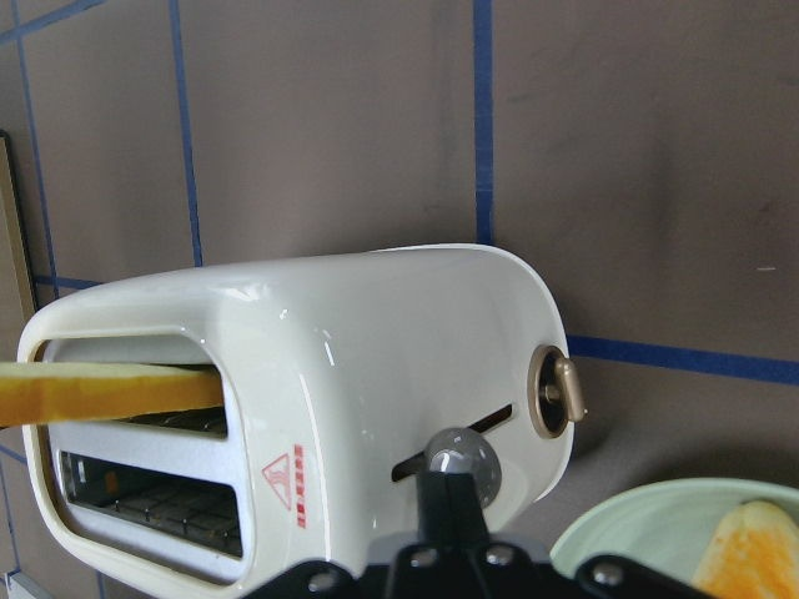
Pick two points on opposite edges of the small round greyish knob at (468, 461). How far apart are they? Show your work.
Physical size ≈ 2.3 cm
Edge pixels: (432, 436), (500, 484)
Size in pixels = √((500 - 432)² + (484 - 436)²) = 83 px
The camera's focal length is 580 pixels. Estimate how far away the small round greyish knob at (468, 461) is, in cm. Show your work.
Distance = focal length · physical size / size in pixels = 580 · 2.3 / 83 = 16.1 cm
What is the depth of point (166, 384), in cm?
19.5
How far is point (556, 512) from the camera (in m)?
0.308
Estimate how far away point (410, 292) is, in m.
0.203
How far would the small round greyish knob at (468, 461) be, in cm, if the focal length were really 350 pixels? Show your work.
Distance = focal length · physical size / size in pixels = 350 · 2.3 / 83 = 9.7 cm
